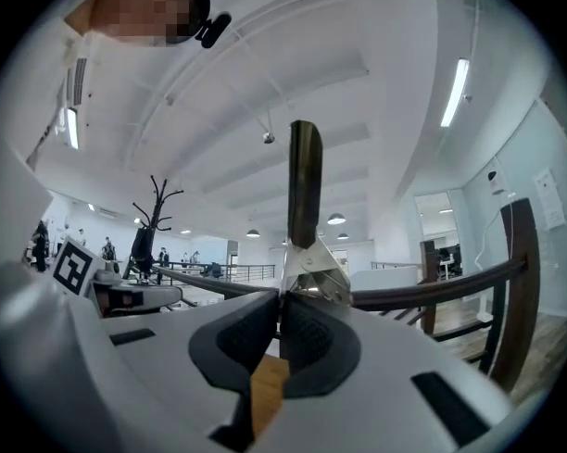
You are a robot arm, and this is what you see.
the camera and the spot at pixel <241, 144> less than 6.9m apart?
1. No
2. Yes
2
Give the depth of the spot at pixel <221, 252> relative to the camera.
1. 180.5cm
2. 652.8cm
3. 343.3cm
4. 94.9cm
2
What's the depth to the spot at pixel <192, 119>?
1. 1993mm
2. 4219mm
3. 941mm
1
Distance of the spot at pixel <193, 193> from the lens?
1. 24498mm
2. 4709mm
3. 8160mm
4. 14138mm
2
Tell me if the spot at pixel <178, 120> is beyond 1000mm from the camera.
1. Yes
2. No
1
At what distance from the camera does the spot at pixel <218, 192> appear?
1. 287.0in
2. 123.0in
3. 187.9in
3
